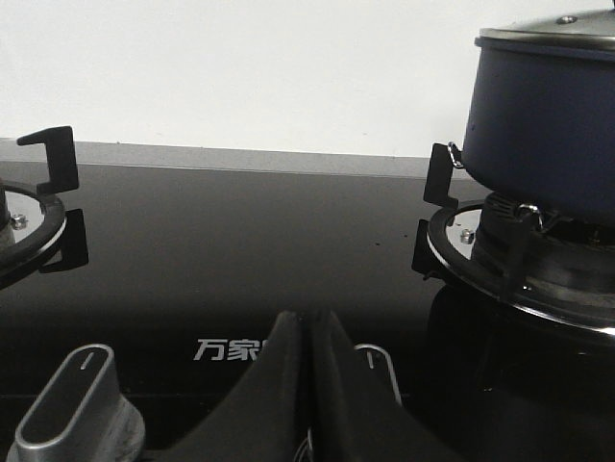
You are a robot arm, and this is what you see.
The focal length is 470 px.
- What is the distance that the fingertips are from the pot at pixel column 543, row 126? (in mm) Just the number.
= 202
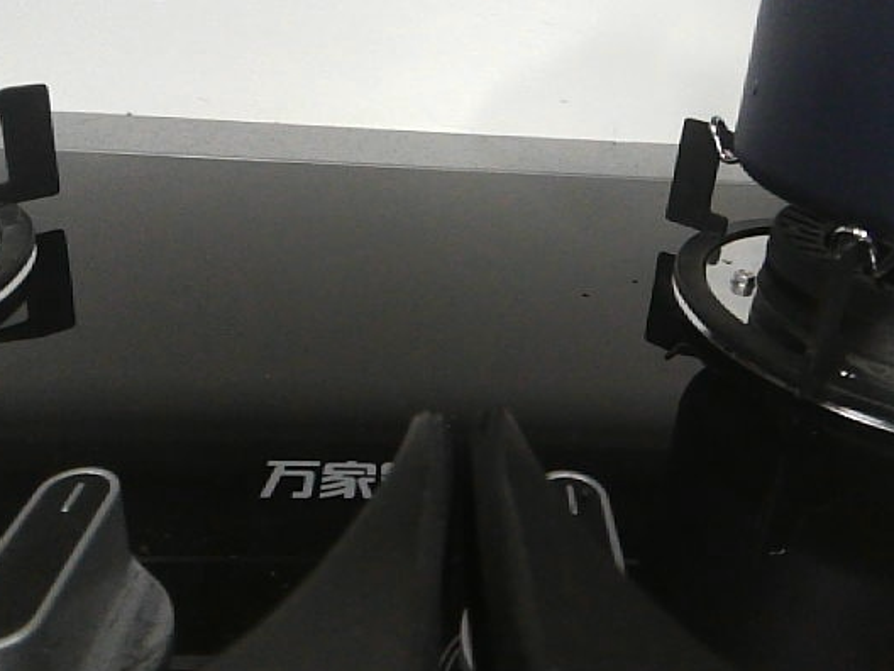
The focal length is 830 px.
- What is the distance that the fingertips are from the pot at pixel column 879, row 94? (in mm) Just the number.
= 202
